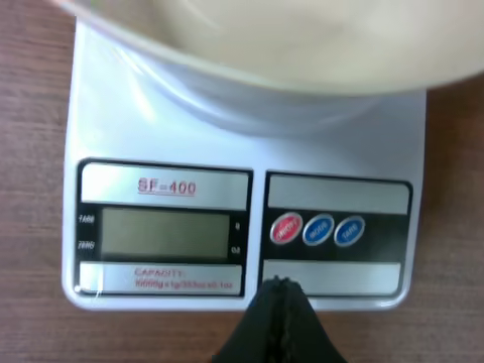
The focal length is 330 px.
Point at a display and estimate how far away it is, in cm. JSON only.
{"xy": [168, 232], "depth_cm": 13.4}
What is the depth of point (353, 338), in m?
0.167
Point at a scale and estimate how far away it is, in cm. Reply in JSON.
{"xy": [98, 121], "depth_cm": 12.8}
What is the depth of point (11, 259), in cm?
14.2
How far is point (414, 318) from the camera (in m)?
0.173
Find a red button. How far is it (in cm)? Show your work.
Pixel: (286, 231)
Edges: (272, 241), (299, 215)
Span in the image = sqrt((299 - 272)**2 + (241 - 215)**2) = 37 px
Real span ~ 1.6 cm
Distance = focal length * real span / span in the image = 330 * 1.6 / 37 = 14.3 cm
